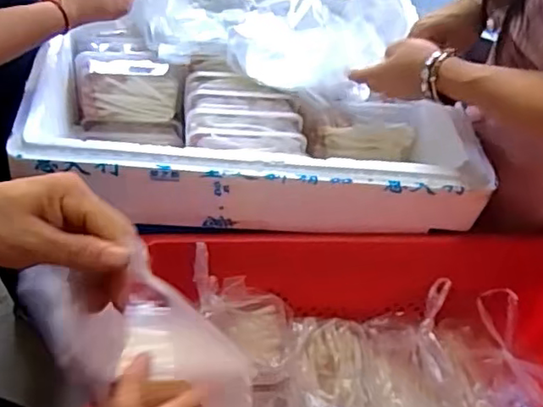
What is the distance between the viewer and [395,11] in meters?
0.804

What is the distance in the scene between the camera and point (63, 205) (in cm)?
34.5

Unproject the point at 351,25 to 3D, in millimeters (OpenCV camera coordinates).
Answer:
(115, -256, 863)

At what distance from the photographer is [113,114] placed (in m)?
0.921

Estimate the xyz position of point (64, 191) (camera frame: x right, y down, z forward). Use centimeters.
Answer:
(-12.2, -0.7, 34.5)

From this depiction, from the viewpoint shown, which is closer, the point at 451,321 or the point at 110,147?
the point at 110,147

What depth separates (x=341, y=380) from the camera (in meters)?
0.798

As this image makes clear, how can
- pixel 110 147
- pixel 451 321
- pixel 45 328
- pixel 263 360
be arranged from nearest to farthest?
pixel 45 328, pixel 110 147, pixel 263 360, pixel 451 321

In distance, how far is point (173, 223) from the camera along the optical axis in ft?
2.492

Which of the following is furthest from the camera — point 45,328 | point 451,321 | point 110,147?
point 451,321

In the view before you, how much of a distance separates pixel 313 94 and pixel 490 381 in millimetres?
442

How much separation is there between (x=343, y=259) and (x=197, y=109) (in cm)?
28.8

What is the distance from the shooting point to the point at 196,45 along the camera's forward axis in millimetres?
898

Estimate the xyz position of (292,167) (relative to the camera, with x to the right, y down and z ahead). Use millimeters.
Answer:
(25, -44, 718)

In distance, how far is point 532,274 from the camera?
827 millimetres

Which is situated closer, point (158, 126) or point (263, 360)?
point (263, 360)

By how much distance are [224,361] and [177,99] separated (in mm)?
526

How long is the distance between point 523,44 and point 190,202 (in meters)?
0.433

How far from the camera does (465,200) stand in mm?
767

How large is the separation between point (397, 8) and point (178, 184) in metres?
0.376

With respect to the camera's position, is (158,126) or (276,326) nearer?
(276,326)

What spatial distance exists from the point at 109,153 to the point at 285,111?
291 mm

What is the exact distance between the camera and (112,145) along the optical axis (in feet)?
2.262
